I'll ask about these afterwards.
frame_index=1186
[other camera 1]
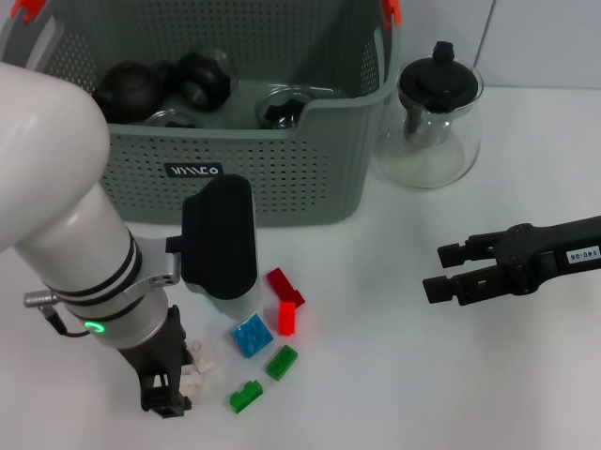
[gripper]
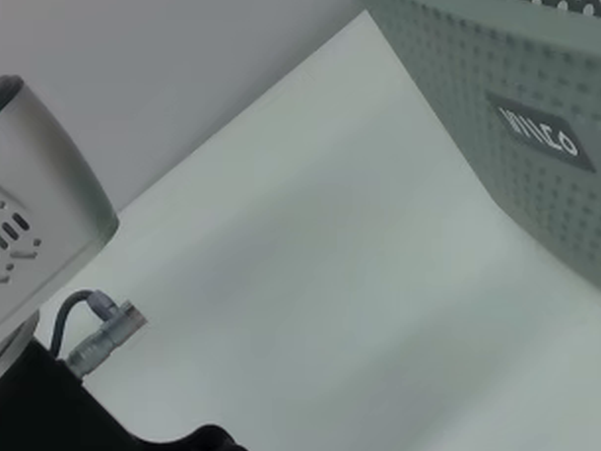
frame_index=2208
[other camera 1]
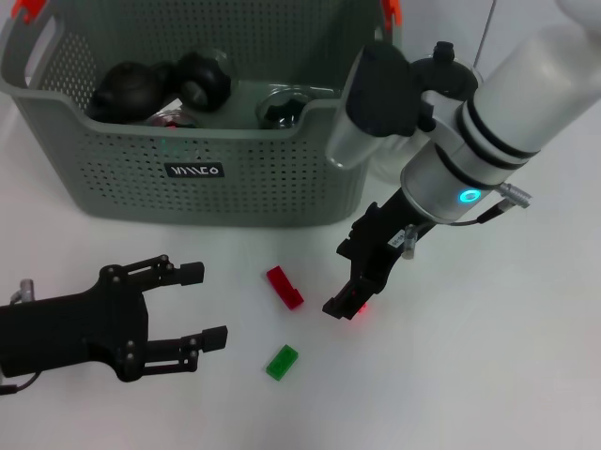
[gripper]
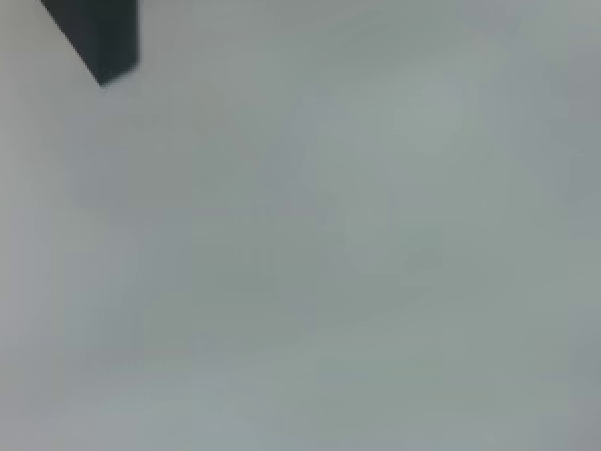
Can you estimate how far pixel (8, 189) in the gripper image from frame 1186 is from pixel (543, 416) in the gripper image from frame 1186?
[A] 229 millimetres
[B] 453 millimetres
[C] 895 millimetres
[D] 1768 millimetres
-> A
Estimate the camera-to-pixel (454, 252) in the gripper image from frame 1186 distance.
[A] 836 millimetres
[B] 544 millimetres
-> B
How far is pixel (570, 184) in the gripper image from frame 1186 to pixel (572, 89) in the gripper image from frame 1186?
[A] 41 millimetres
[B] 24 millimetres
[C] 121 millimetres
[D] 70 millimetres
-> D
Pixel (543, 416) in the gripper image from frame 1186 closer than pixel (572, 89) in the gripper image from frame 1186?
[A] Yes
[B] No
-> B
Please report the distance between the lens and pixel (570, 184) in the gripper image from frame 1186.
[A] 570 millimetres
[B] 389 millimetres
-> B
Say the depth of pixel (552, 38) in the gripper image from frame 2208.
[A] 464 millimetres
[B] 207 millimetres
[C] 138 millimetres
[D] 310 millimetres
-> D
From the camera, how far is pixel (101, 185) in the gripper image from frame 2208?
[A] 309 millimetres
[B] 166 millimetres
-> A
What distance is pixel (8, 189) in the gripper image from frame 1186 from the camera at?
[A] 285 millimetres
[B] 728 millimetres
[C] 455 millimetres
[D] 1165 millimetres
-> A
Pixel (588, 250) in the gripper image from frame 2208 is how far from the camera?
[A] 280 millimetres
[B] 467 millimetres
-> A
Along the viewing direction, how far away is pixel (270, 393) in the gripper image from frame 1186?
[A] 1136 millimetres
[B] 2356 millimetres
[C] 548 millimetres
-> C
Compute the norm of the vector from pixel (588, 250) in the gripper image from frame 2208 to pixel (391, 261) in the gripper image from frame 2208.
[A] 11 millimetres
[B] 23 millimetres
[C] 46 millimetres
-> C
